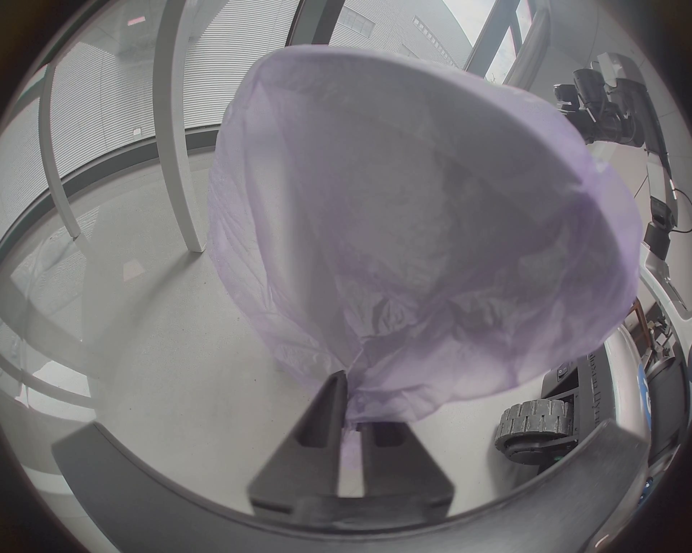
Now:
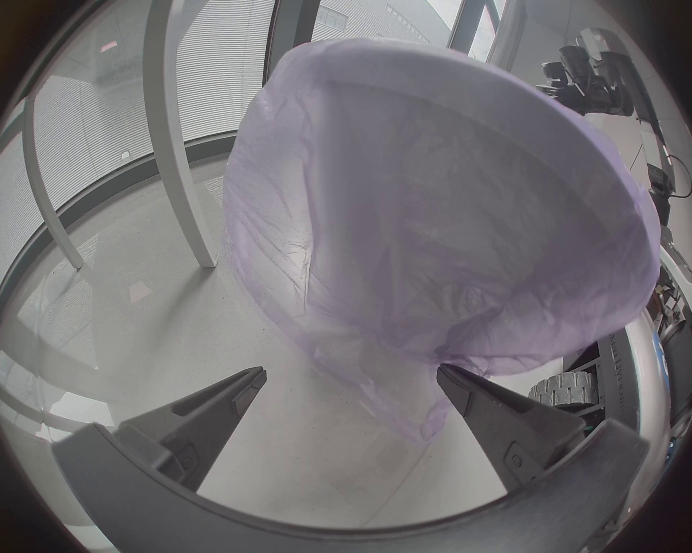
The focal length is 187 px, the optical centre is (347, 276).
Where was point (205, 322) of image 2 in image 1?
[185, 304]
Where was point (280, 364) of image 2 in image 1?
[249, 353]
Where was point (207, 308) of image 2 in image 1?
[188, 291]
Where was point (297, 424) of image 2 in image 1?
[257, 415]
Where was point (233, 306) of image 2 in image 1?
[213, 292]
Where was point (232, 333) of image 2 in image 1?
[208, 318]
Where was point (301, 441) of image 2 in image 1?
[258, 431]
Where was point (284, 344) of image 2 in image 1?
[256, 335]
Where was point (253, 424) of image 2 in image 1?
[215, 408]
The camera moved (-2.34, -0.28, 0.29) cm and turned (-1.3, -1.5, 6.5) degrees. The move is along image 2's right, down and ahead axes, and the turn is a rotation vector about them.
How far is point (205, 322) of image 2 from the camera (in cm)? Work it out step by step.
In image 1: (185, 304)
Lens distortion: too large to triangulate
Depth ≈ 20.9 cm
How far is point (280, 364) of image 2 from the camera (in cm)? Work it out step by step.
In image 1: (249, 353)
Lens distortion: too large to triangulate
Depth ≈ 20.5 cm
